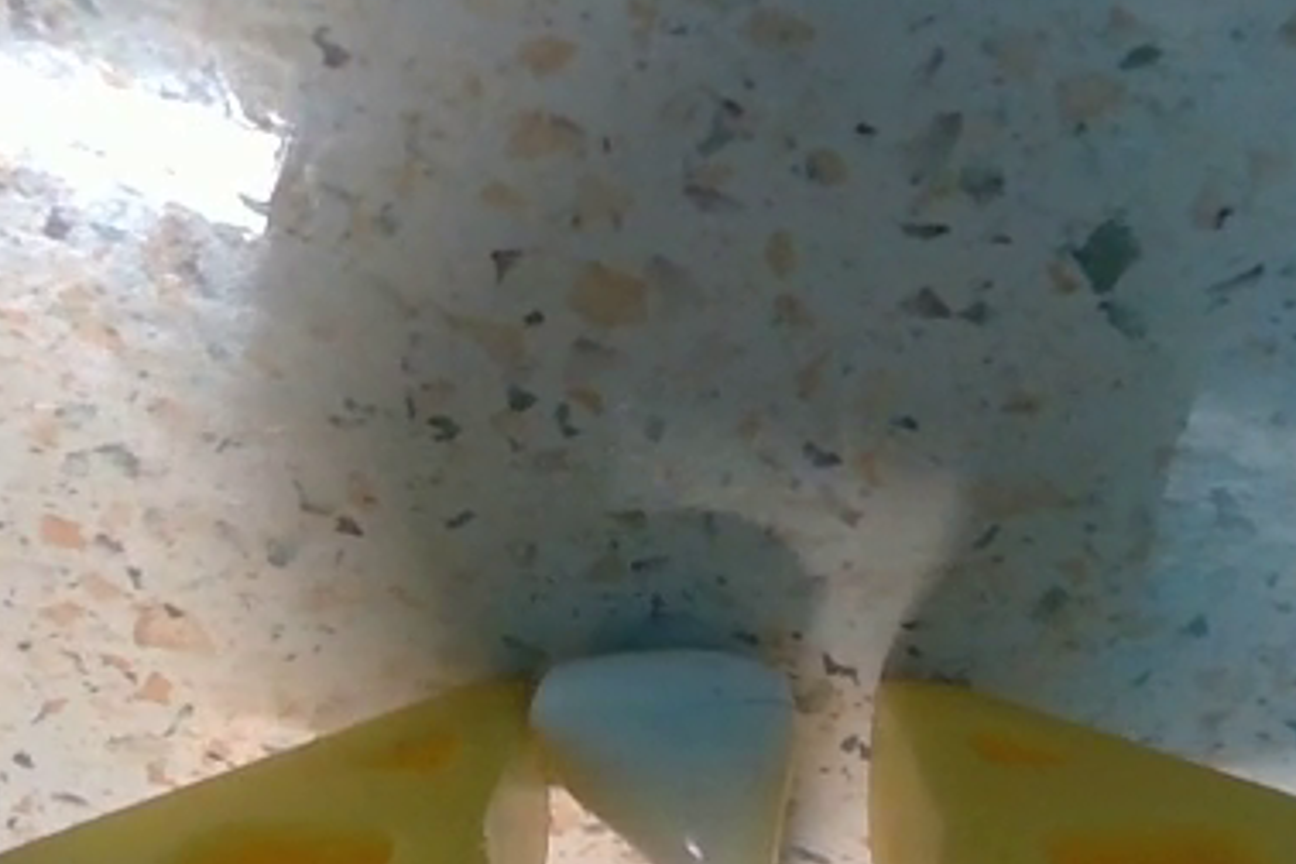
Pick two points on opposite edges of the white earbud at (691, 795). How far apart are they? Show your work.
Real size ≈ 1.4 cm
Edges: (560, 783), (785, 804)
Size in pixels = √((785 - 560)² + (804 - 783)²) = 226 px
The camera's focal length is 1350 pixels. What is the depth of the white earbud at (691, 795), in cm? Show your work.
Depth = focal length × real size / size in pixels = 1350 × 1.4 / 226 = 8.4 cm
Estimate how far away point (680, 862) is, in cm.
8.2
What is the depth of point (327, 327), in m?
0.076
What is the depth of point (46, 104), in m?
0.070
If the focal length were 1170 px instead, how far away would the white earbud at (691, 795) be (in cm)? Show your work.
Depth = focal length × real size / size in pixels = 1170 × 1.4 / 226 = 7.2 cm
